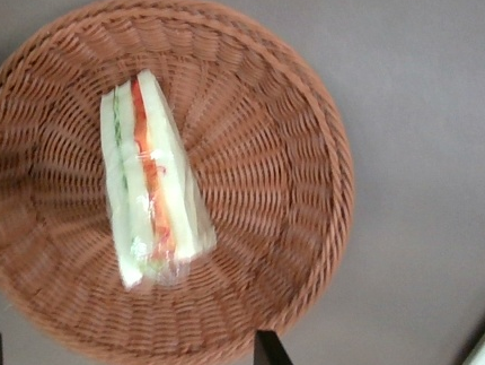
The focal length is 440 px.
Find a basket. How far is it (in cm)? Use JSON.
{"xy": [31, 114], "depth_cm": 34.6}
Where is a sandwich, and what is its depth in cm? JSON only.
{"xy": [148, 182], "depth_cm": 27.8}
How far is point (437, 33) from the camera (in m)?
0.346
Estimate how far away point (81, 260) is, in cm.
38.8
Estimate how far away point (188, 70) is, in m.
0.344
